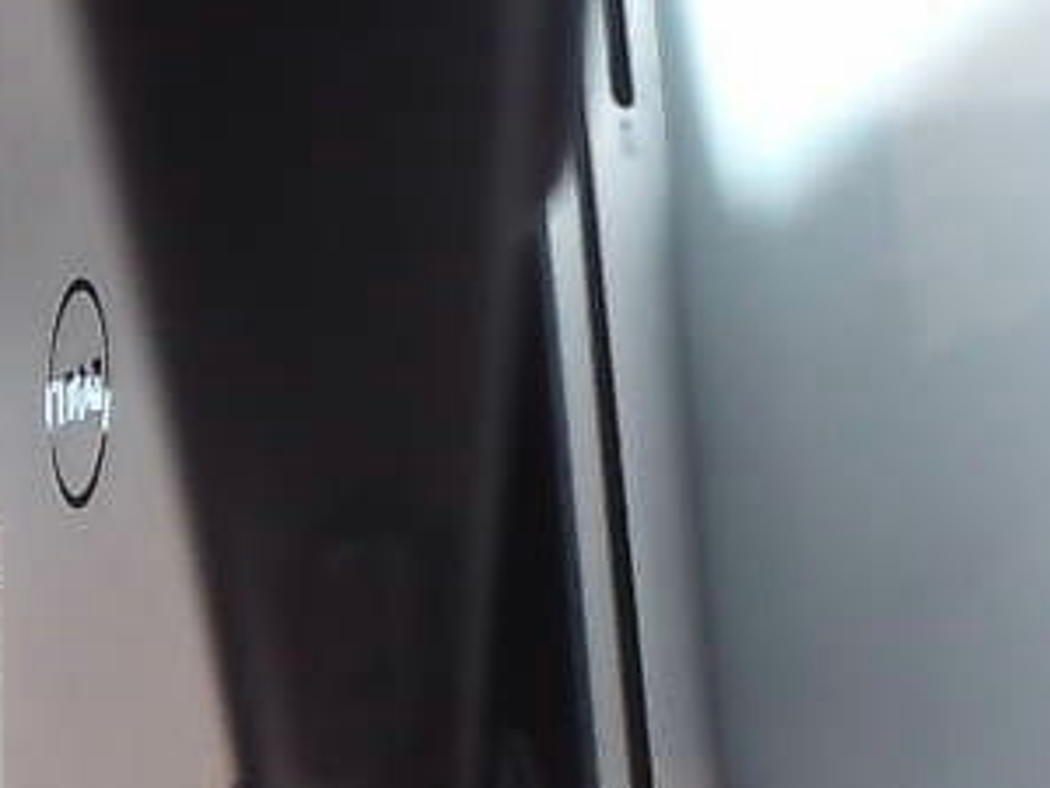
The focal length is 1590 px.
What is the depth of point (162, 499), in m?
0.223
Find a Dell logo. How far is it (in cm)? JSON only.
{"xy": [82, 390], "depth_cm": 26.2}
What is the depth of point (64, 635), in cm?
26.9
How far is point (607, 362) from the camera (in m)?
0.149
